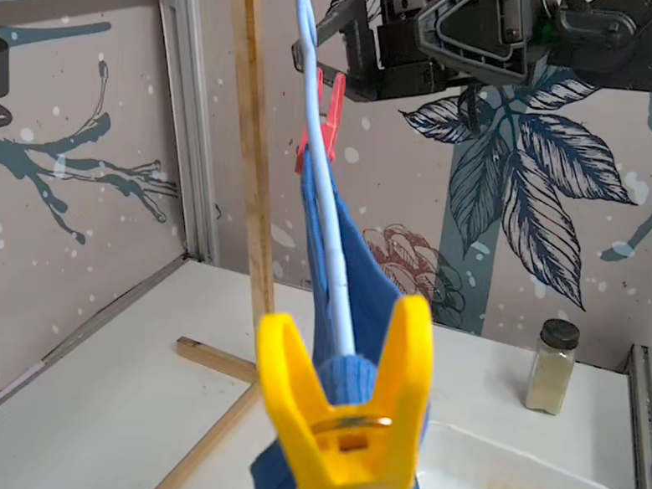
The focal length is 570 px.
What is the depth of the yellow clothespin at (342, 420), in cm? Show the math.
Real span ≈ 2.4 cm
Edges: (276, 429), (426, 409)
Span in the image = √((426 - 276)² + (429 - 409)²) = 151 px
Distance from the camera = focal length × real span / span in the image = 570 × 2.4 / 151 = 9.1 cm
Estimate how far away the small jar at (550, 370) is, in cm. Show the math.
Real span ≈ 11.1 cm
Edges: (541, 411), (563, 320)
Span in the image = √((563 - 541)² + (411 - 320)²) = 94 px
Distance from the camera = focal length × real span / span in the image = 570 × 11.1 / 94 = 67.3 cm
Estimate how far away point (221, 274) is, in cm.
92.8
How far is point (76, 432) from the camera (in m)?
0.63
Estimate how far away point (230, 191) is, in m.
0.96
